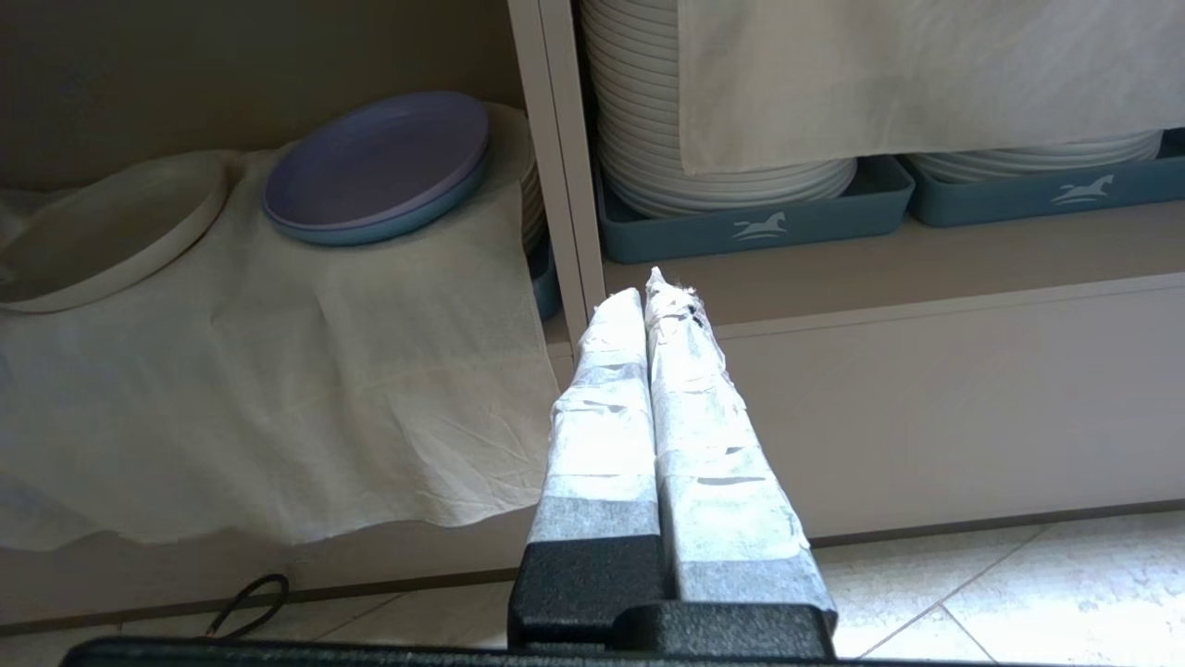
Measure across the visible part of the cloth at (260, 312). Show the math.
True size ≈ 35.0 cm
Opposite edges: (244, 158), (286, 542)
Size in pixels = √((286 - 244)² + (542 - 158)²) = 386 px
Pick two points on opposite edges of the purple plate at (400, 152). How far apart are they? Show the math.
True size ≈ 19.0 cm
Opposite edges: (266, 211), (486, 116)
Size in pixels = √((486 - 266)² + (211 - 116)²) = 240 px
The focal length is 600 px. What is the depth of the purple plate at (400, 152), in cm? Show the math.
Distance = focal length × true size / size in pixels = 600 × 19.0 / 240 = 47.5 cm
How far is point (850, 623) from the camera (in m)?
0.629
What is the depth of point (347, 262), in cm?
43.6
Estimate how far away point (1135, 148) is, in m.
0.468
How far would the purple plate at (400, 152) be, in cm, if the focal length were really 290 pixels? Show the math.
Distance = focal length × true size / size in pixels = 290 × 19.0 / 240 = 23.0 cm
